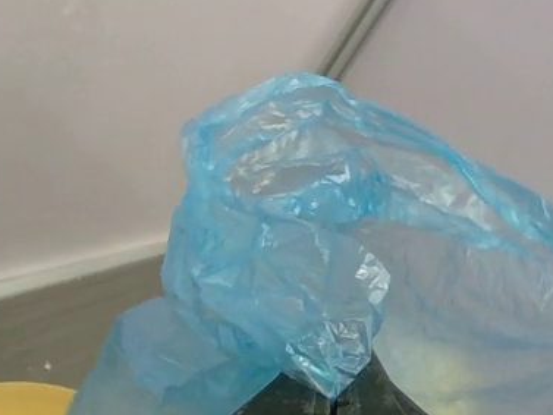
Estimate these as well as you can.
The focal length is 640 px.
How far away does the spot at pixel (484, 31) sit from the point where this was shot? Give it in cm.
Approximately 79.1 centimeters.

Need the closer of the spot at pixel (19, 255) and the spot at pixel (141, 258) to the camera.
The spot at pixel (19, 255).

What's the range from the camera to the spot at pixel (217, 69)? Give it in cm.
Approximately 81.1 centimeters.

